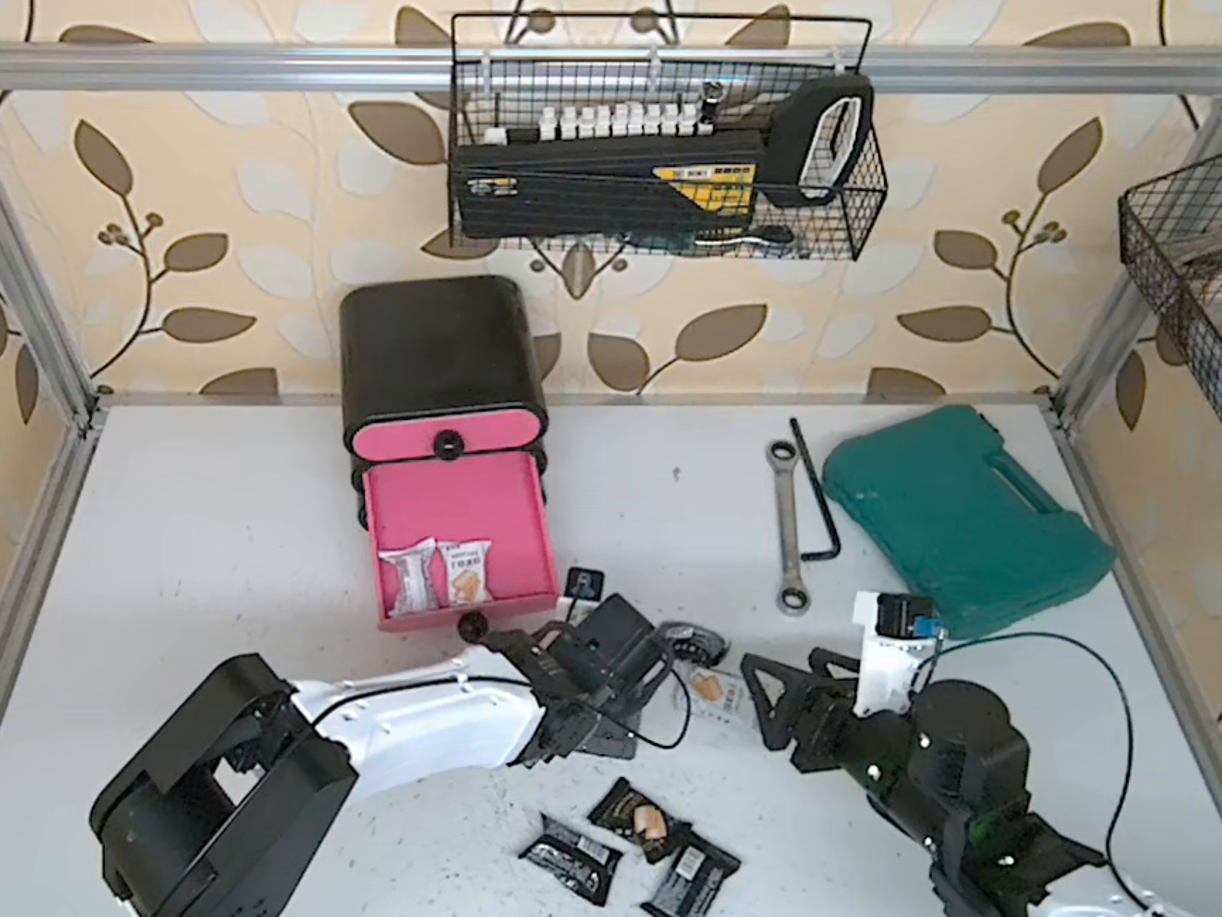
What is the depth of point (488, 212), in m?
0.864
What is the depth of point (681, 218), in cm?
86.9
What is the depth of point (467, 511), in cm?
102.3
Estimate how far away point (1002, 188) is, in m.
1.047
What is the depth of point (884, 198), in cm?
84.8
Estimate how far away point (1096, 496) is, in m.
1.197
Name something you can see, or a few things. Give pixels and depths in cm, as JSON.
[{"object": "black cookie packet", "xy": [683, 895], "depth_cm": 85.6}, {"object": "black hex key", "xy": [794, 423], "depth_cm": 120.6}, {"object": "black yellow tool box", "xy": [719, 162], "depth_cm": 82.1}, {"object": "green plastic tool case", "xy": [972, 535], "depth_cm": 106.4}, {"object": "silver ratchet wrench", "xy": [792, 600], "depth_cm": 104.5}]
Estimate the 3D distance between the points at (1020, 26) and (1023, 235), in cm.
23.9
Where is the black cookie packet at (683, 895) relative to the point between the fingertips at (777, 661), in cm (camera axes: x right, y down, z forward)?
-7.6, 19.2, 0.2
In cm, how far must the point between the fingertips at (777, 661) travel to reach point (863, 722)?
11.0
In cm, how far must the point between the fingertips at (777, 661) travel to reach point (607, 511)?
32.6
